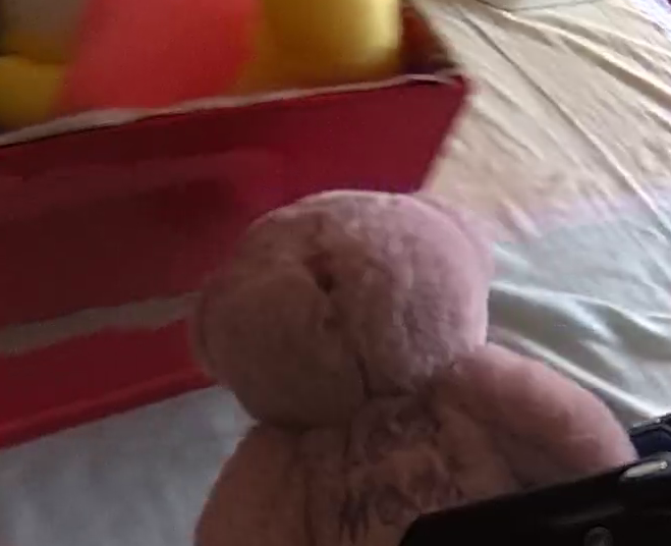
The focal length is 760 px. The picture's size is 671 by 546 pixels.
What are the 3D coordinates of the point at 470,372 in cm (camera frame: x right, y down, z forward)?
(2.7, 1.9, 14.7)

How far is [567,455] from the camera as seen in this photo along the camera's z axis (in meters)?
0.135

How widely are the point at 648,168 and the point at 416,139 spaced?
0.939ft

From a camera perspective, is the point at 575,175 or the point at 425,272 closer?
the point at 425,272

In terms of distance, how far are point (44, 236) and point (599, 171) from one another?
0.335 metres

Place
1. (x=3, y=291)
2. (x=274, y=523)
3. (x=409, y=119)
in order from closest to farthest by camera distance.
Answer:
(x=274, y=523), (x=3, y=291), (x=409, y=119)

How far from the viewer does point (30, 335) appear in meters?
0.193

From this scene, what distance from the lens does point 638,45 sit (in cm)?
54.9

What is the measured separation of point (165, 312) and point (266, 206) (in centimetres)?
4.5

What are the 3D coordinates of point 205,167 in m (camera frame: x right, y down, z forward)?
(-0.031, -0.025, 0.177)

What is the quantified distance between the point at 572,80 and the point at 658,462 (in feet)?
1.356

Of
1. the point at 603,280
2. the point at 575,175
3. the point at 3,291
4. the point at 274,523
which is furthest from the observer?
the point at 575,175

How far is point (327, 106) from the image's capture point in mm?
181

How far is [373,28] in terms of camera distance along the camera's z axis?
19.0cm

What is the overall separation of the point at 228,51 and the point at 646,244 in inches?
11.00

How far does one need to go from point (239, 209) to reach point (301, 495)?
0.082m

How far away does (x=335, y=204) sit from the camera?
0.513 ft

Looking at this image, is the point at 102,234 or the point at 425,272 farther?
the point at 102,234

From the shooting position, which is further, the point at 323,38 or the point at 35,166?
the point at 323,38

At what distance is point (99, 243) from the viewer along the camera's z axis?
180 mm

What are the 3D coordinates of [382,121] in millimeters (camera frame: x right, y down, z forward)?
(12, -40, 196)

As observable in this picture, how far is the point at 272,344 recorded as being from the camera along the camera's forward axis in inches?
5.80

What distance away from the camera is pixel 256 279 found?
0.149 metres
